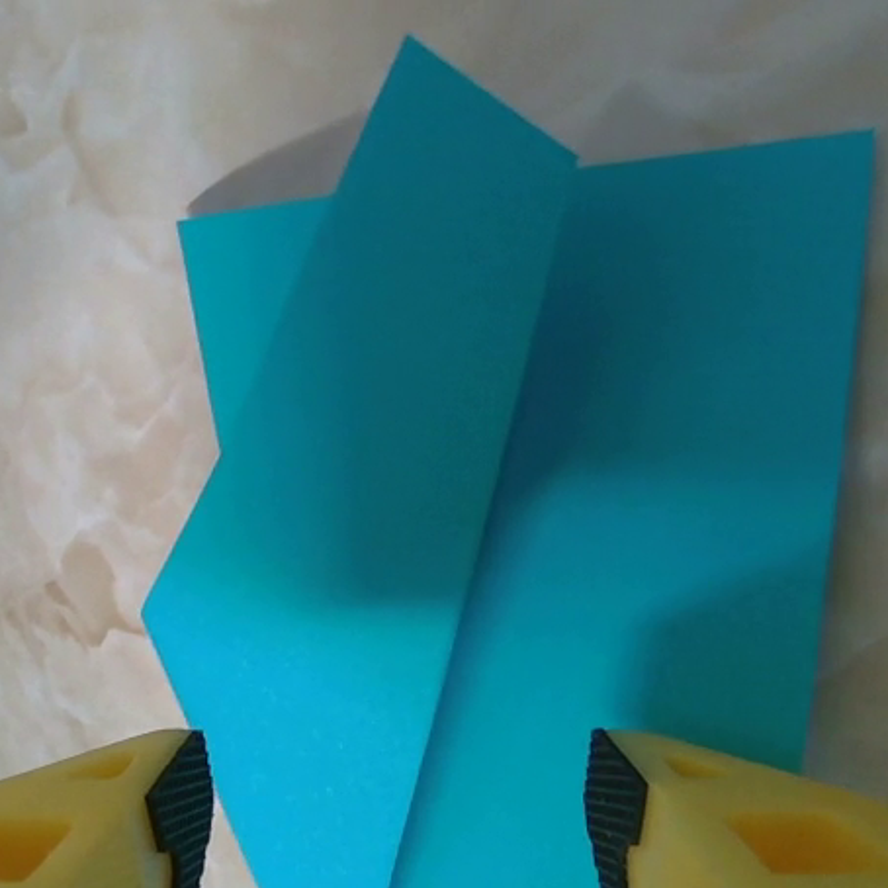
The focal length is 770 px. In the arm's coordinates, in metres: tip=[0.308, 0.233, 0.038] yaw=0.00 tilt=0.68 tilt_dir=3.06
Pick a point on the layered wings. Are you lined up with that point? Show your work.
Layered wings: pixel (552, 529)
Spot straight below the gripper: (488, 686)
Gap right in the picture ≈ 0.007 m
Gap up in the picture ≈ 0.026 m
Picture right, in the arm's axes = (cos(yaw), sin(yaw)) = (cos(0.00), sin(0.00)) = (1.000, 0.000)
Picture up, in the arm's axes = (-sin(yaw), cos(yaw)) = (0.000, 1.000)
Move = gap right × picture right + gap up × picture up = 0.007 × (1.000, 0.000) + 0.026 × (0.000, 1.000) = (0.007, 0.026) m
Target = tip + move = (0.308, 0.233) + (0.007, 0.026) = (0.315, 0.259) m
Distance to move = √(0.007² + 0.026²) = 0.027 m
Lined up (within 0.02 m)? 0.027 ≥ 0.02, so no
